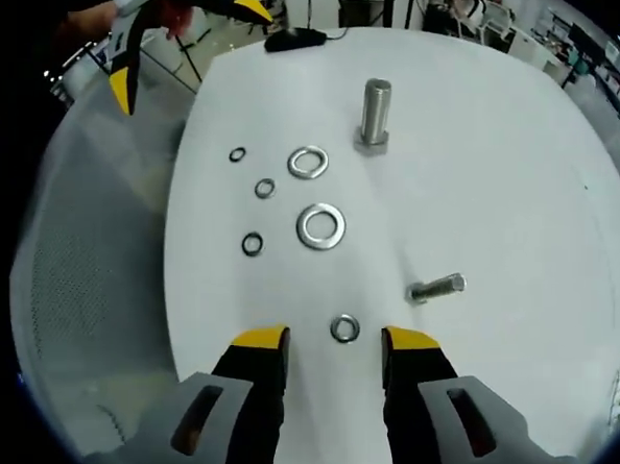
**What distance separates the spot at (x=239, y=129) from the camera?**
Roughly 216mm.

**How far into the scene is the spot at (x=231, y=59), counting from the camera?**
Roughly 310mm.

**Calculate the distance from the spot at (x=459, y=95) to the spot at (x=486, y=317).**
Roughly 277mm.

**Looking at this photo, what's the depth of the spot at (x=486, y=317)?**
Roughly 118mm.

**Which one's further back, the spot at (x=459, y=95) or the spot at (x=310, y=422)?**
The spot at (x=459, y=95).

